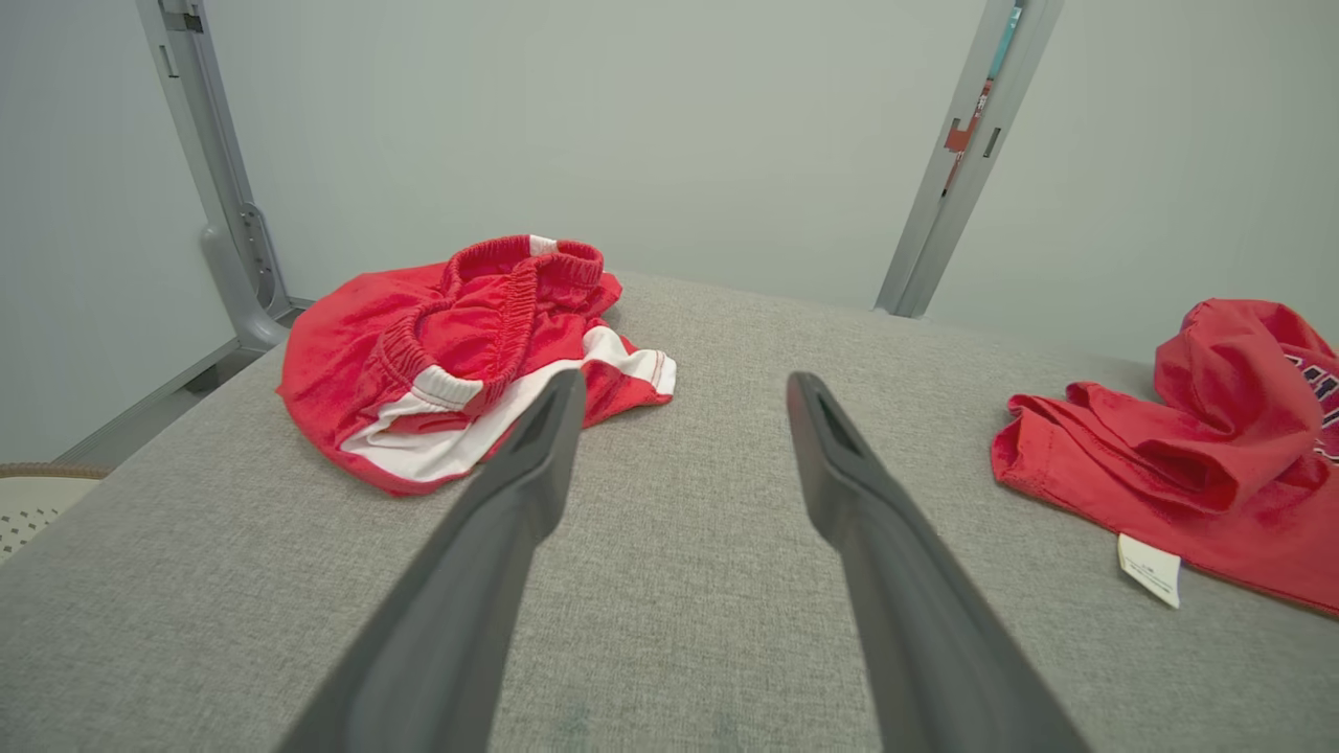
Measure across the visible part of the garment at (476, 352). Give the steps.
Real size ≈ 17.9 cm
Edge pixels: (294, 421), (615, 300)
Size in the image = √((615 − 294)² + (421 − 300)²) = 343 px
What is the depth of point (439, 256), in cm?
78.1
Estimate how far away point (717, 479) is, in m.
0.242
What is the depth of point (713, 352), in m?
0.333
